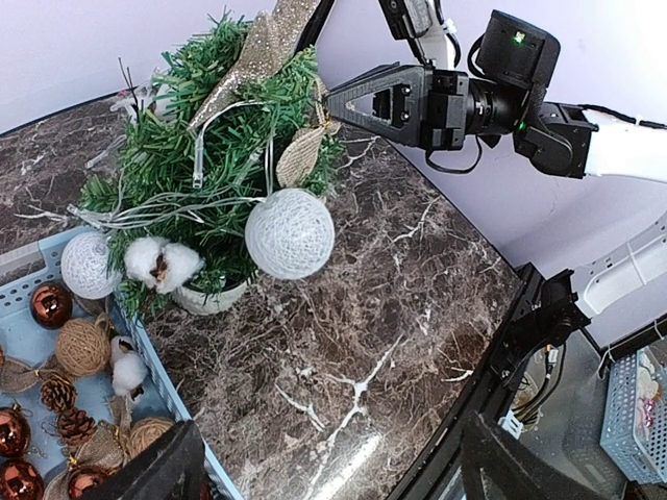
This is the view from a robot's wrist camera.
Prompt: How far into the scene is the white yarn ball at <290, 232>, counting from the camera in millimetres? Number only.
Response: 186

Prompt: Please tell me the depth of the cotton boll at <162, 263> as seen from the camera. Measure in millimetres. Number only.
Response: 207

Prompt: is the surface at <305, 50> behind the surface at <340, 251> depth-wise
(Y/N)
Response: N

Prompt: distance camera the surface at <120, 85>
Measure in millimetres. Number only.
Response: 523

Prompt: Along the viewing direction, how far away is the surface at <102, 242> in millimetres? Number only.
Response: 218

